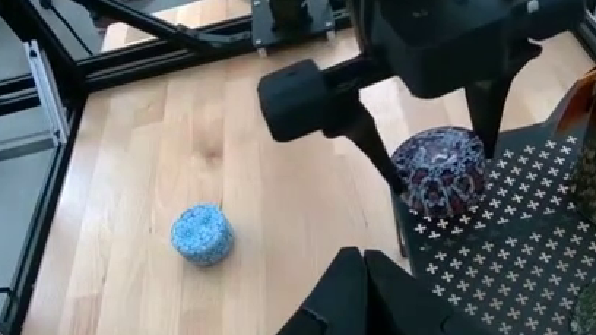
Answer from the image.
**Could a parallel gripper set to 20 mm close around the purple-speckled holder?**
No.

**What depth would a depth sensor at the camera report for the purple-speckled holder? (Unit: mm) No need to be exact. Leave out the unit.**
309

